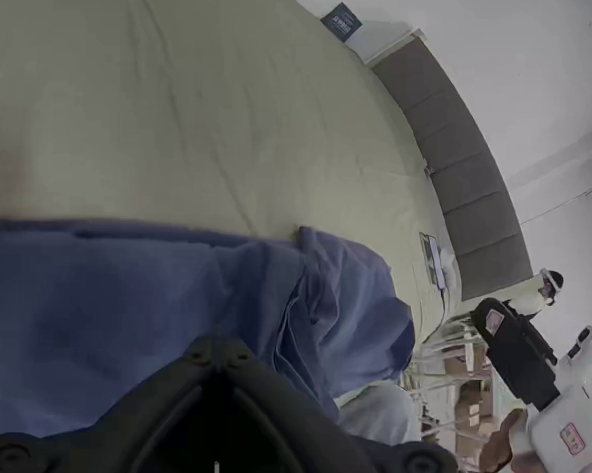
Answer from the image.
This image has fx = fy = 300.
- For the spot at pixel (413, 194) and the spot at pixel (104, 356), whose distance to the camera is larger?
- the spot at pixel (413, 194)
- For the spot at pixel (481, 262) and the spot at pixel (209, 247), whose distance to the camera is larger?
- the spot at pixel (481, 262)
- For the spot at pixel (192, 400) and the spot at pixel (466, 302), whose distance to the camera is larger?
- the spot at pixel (466, 302)
- depth from camera for the spot at pixel (35, 83)
- roughly 0.127 m
- In the actual world, the spot at pixel (104, 356) is how far from the spot at pixel (466, 302)?
- roughly 1.152 m
- Please give distance of the spot at pixel (192, 400) from the spot at pixel (35, 83).
- roughly 0.213 m
